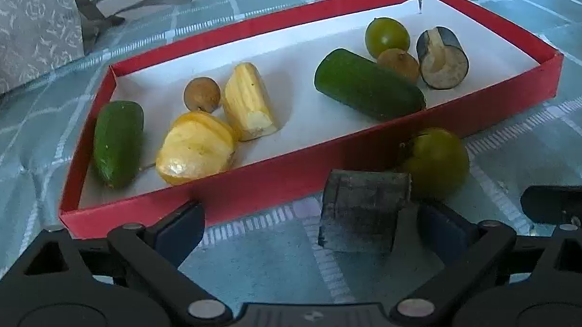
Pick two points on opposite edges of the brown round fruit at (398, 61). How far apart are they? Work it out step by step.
Physical span ≈ 2.9 cm
Edges: (382, 52), (419, 73)
Span in pixels = √((419 − 382)² + (73 − 52)²) = 43 px
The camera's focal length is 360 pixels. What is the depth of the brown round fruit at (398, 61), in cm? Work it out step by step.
Distance = focal length × physical span ÷ span in pixels = 360 × 2.9 ÷ 43 = 24.3 cm
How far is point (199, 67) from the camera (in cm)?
30.9
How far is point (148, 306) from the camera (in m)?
0.057
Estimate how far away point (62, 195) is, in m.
0.147
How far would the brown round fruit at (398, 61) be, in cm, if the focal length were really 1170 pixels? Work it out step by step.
Distance = focal length × physical span ÷ span in pixels = 1170 × 2.9 ÷ 43 = 78.9 cm
